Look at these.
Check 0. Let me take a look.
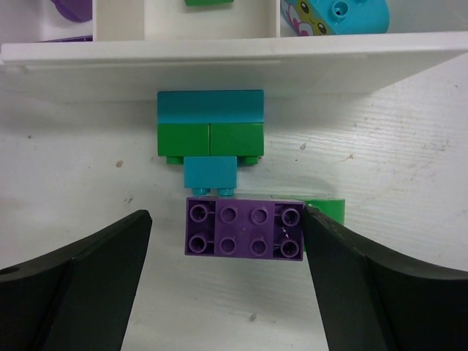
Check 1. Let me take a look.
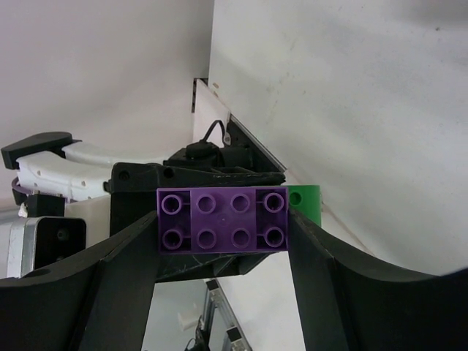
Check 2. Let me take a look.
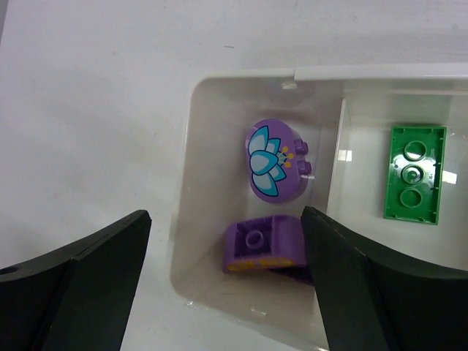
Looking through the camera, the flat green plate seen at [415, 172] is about 19.0 cm away.
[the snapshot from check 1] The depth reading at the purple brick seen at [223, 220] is 13.7 cm.
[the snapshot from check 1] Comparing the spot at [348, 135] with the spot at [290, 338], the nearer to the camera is the spot at [348, 135].
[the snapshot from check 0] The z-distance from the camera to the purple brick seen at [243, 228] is 15.4 cm.
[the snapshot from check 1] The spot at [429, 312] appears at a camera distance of 4.4 cm.
